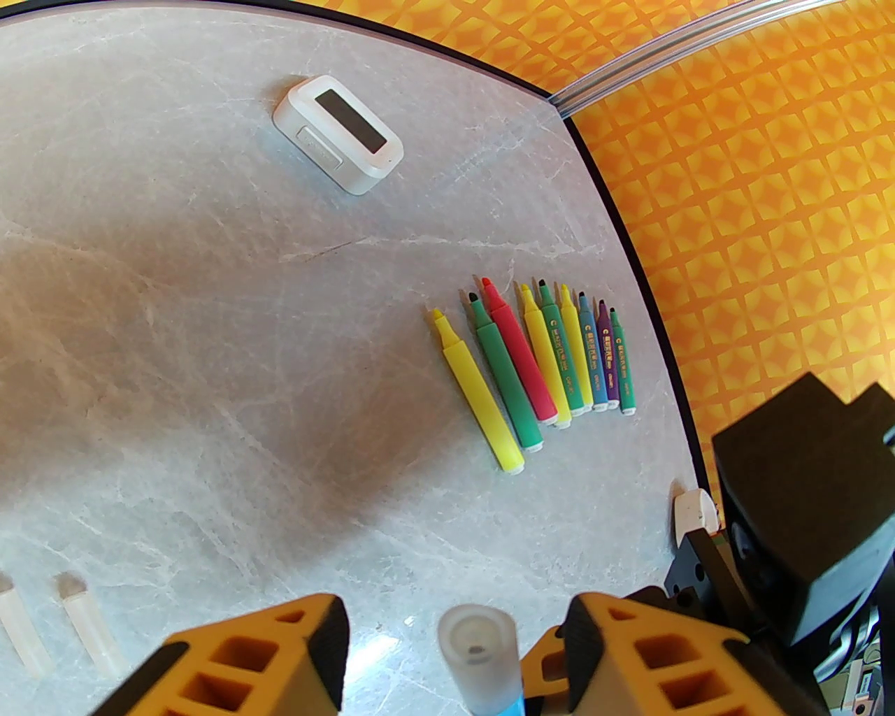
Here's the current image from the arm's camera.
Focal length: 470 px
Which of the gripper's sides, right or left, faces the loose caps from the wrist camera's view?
left
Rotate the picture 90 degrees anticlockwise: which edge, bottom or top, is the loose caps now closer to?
bottom
